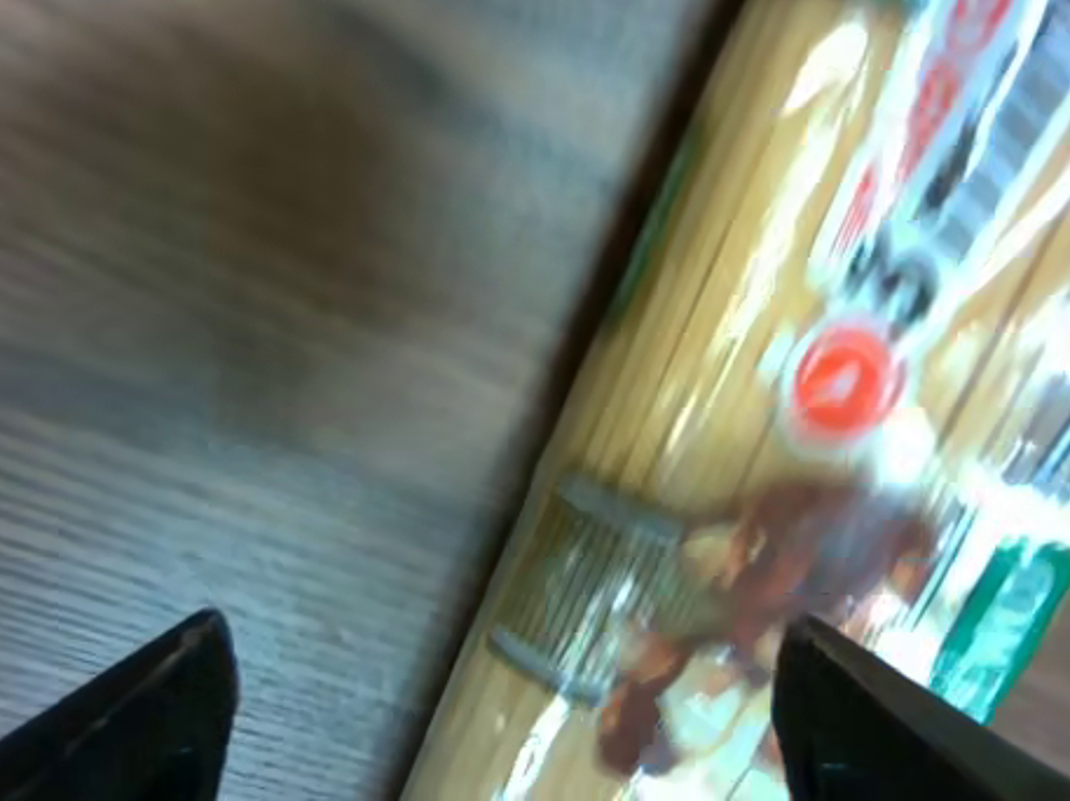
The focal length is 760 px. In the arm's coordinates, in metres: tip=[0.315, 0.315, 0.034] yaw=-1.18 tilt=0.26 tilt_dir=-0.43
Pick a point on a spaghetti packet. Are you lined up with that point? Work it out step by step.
Spaghetti packet: pixel (947, 240)
Where the gripper would land: (457, 515)
Error right in the image ≈ 0.072 m
Error up in the image ≈ 0.049 m
Image right, in the arm's axes = (cos(yaw), sin(yaw)) = (cos(-1.18), sin(-1.18)) = (0.381, -0.925)
Image up, in the arm's axes = (-sin(yaw), cos(yaw)) = (0.925, 0.381)
Move = error right · image right + error up · image up = 0.072 · (0.381, -0.925) + 0.049 · (0.925, 0.381) = (0.073, -0.048) m
Target = tip + move = (0.315, 0.315) + (0.073, -0.048) = (0.388, 0.267) m
Distance to move = √(0.073² + (-0.048)²) = 0.087 m
Lined up (within 0.02 m)? 0.087 ≥ 0.02, so no
